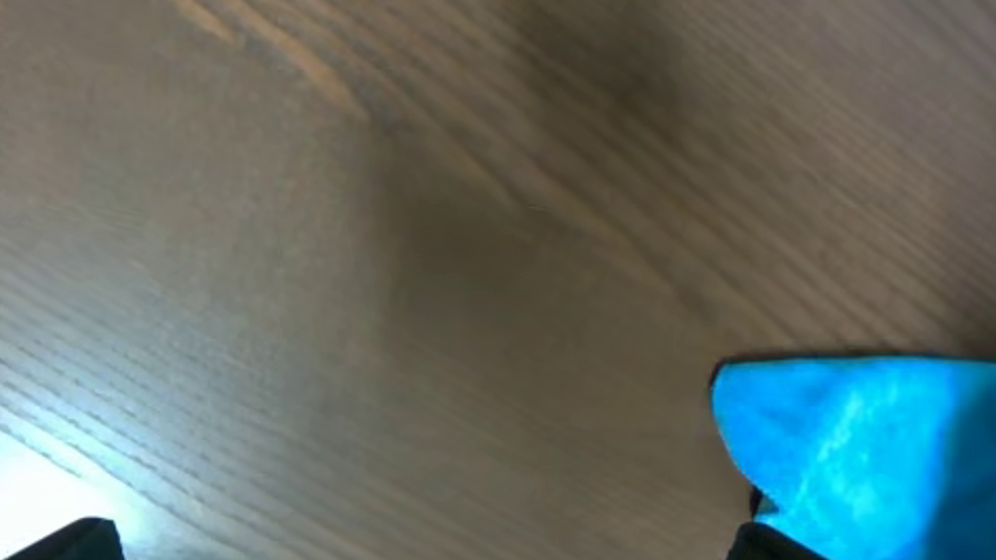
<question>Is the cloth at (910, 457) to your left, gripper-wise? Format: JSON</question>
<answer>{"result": false}</answer>
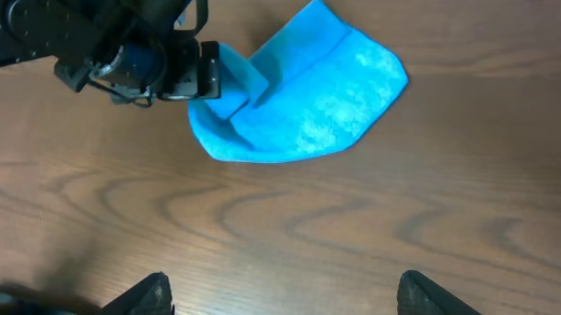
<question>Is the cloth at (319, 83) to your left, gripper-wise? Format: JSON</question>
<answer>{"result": false}</answer>
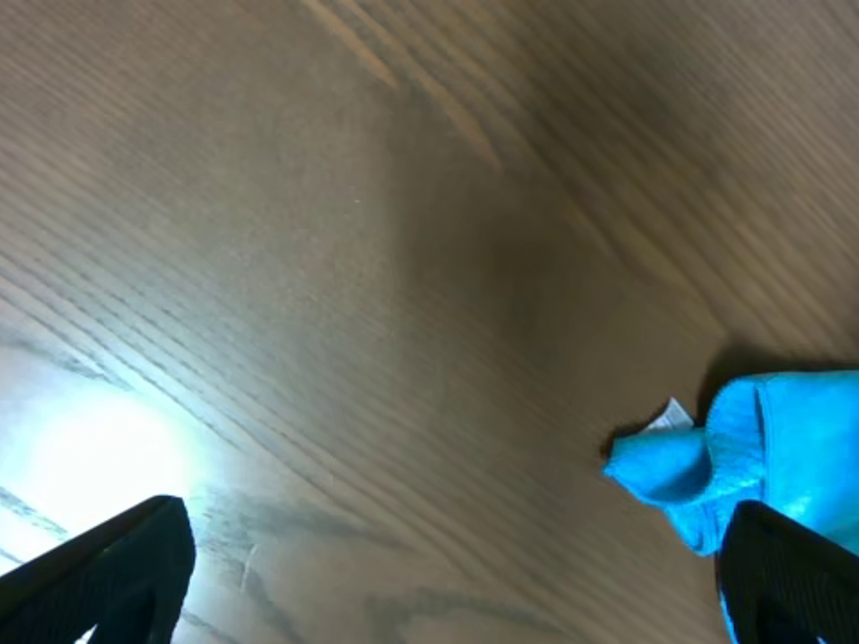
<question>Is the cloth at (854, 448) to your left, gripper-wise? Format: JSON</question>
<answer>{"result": false}</answer>
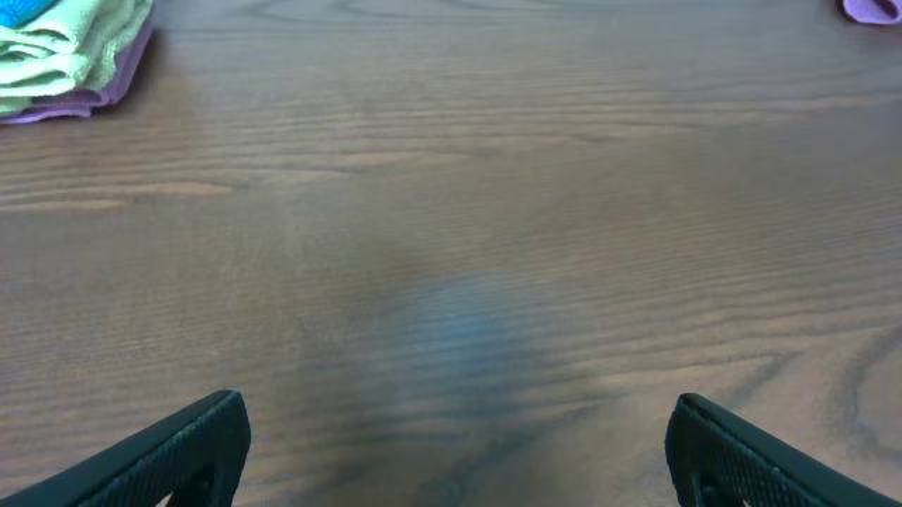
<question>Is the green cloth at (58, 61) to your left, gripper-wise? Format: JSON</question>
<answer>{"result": true}</answer>
